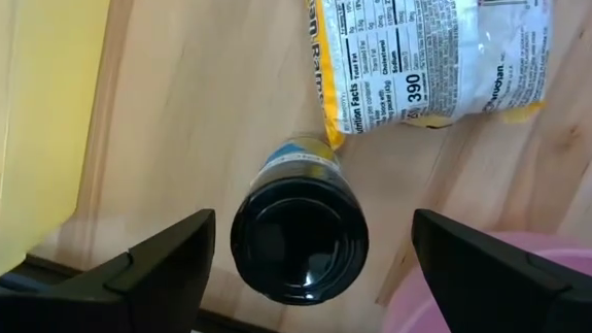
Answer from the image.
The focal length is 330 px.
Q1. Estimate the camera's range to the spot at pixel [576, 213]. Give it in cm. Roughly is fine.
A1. It's 20 cm away.

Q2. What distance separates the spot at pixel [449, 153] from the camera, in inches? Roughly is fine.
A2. I'd say 8 in.

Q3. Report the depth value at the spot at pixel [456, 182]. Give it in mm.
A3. Depth: 203 mm.

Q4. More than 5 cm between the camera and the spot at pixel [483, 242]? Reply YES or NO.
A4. YES

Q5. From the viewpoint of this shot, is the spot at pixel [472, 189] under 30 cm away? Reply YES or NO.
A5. YES

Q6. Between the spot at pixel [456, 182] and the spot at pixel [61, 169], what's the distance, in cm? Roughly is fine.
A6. ~23 cm

